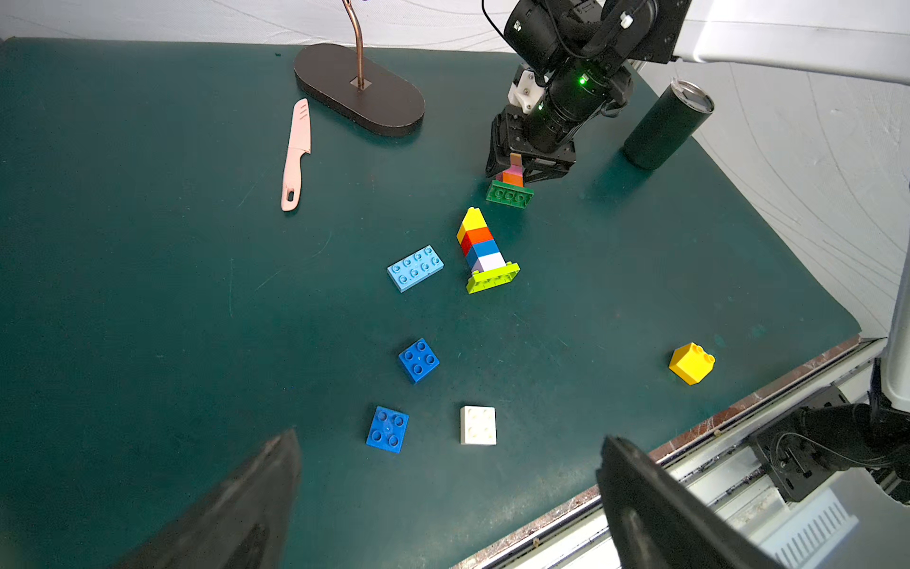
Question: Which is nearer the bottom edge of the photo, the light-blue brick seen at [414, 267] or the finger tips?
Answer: the finger tips

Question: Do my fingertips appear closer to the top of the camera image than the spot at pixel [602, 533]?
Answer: yes

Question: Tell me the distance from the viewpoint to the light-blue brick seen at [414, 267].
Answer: approx. 0.388 m

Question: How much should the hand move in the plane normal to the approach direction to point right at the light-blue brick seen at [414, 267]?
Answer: 0.042 m to the left / 0.078 m down

